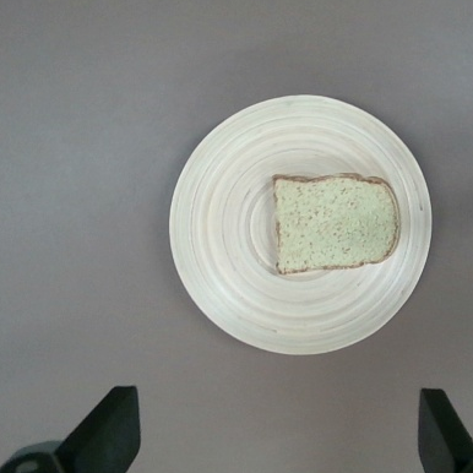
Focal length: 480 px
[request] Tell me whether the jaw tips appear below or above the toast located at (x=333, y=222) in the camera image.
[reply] Below
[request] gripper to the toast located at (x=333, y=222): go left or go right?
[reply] Right
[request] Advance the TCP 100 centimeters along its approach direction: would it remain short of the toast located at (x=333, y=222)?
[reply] No
